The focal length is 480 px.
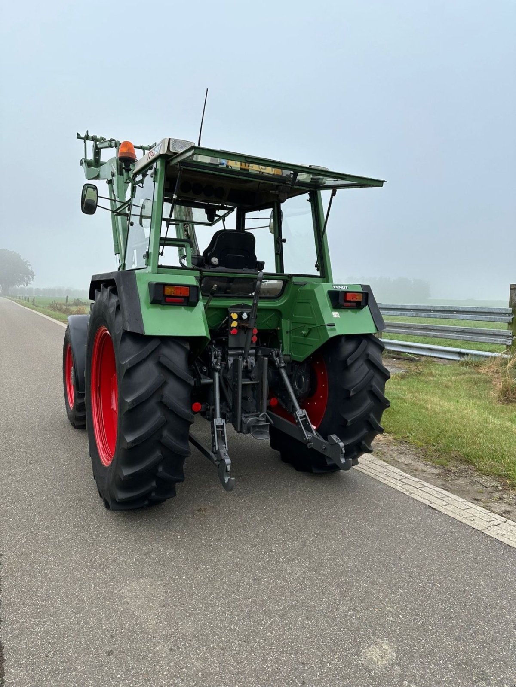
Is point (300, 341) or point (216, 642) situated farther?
point (300, 341)

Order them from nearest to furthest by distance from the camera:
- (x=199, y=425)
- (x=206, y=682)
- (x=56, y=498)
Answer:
1. (x=206, y=682)
2. (x=56, y=498)
3. (x=199, y=425)

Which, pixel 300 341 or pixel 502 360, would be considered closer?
pixel 300 341

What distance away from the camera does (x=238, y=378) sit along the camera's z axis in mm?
3479

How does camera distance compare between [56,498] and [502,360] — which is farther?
[502,360]

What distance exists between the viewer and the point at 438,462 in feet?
13.9

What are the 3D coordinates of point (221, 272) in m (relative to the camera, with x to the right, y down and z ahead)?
(-0.28, -0.55, 3.68)

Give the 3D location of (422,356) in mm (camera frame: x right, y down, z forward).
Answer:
(3189, 254, 9266)

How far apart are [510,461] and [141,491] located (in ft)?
10.1

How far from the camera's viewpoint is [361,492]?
3.65 meters

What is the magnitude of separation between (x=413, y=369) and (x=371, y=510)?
17.3ft

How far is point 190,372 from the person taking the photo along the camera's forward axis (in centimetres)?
348

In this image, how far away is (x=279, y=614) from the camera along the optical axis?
228cm

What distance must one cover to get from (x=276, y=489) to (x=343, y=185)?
240 cm

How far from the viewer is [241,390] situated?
3.58m

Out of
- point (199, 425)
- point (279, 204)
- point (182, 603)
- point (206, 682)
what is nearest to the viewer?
point (206, 682)

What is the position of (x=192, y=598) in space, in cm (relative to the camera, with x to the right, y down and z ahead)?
(-33, 127, 238)

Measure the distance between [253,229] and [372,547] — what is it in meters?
2.90

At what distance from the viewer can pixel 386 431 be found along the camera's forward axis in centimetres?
511

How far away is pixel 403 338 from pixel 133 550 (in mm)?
11759

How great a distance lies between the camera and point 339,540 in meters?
2.94

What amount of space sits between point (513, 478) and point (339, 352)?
1.74 m

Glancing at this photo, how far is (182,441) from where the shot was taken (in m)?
3.01
